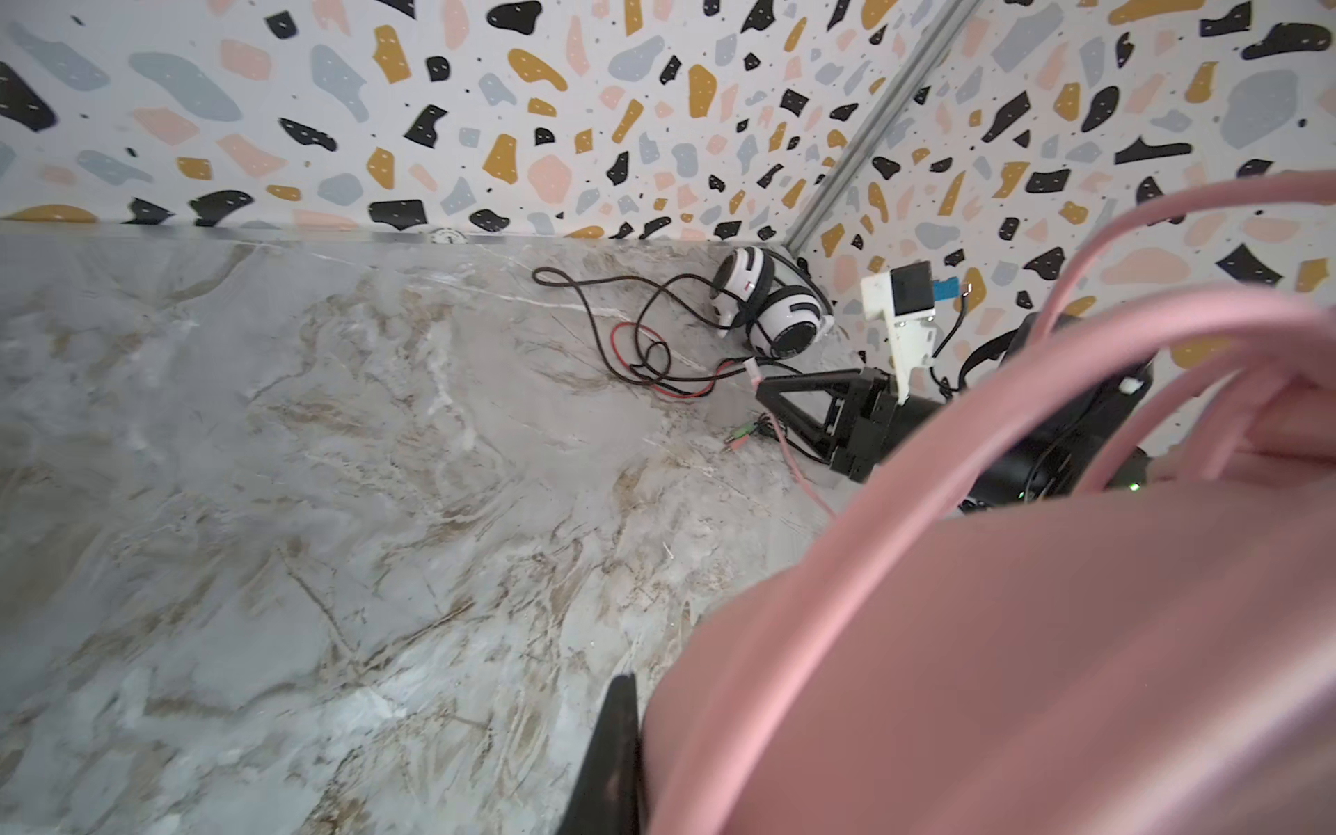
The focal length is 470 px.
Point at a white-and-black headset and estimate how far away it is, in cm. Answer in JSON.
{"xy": [786, 311], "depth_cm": 59.7}
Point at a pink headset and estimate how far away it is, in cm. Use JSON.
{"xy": [1194, 314], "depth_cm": 7.4}
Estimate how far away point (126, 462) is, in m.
0.322
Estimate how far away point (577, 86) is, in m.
0.503
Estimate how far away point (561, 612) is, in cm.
39.1
